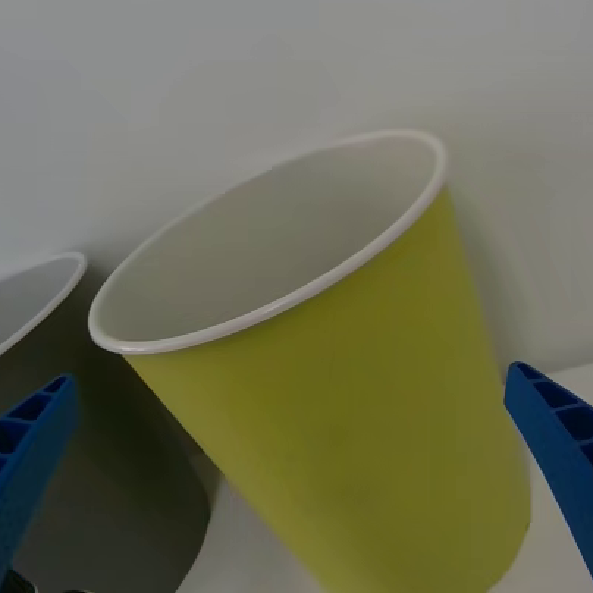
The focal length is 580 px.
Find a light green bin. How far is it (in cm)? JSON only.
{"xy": [370, 452], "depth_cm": 26.0}
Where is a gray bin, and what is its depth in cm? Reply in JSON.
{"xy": [134, 511], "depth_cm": 38.0}
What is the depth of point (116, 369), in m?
0.383
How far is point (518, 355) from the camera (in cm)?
43.9
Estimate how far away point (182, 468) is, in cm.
43.2
